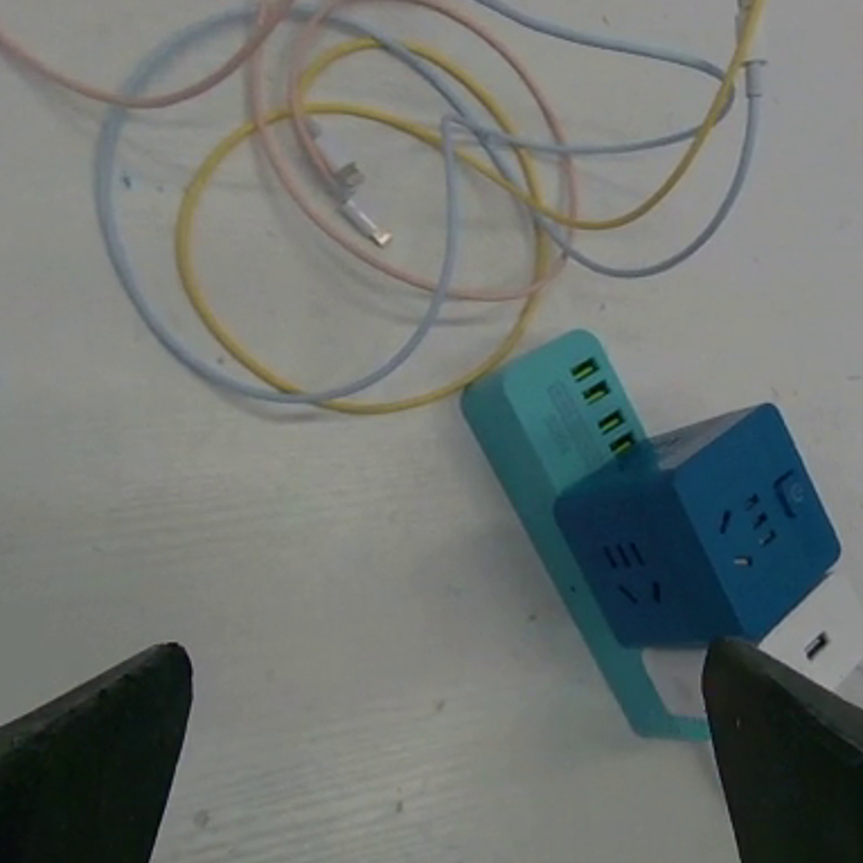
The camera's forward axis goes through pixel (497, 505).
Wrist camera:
Operator: vector from the fingertips to the teal power strip, camera axes (x right, y down, z forward), in centimeters?
Robot: (2.7, -5.5, 16.3)
